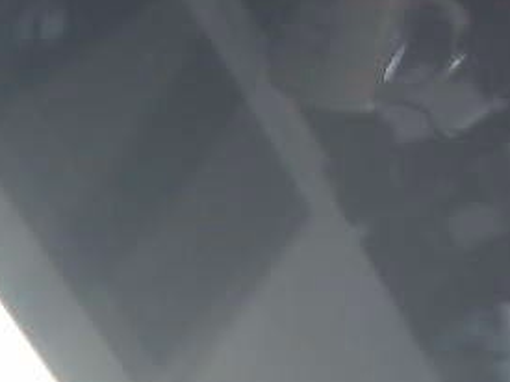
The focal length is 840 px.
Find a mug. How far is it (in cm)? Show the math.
Pixel: (368, 32)
Edges: (279, 4), (461, 49)
Size in the image = √((461 - 279)² + (49 - 4)²) = 187 px
Physical size ≈ 6.1 cm
Distance from the camera = focal length × physical size / size in the image = 840 × 6.1 / 187 = 27.4 cm
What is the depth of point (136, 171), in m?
0.328
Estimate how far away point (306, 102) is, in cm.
29.6
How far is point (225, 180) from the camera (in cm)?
31.9
